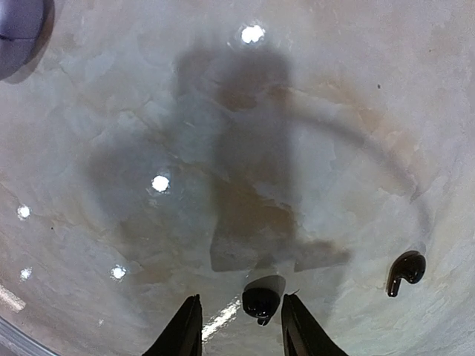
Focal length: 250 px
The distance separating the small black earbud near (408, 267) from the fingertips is 3.3 in.
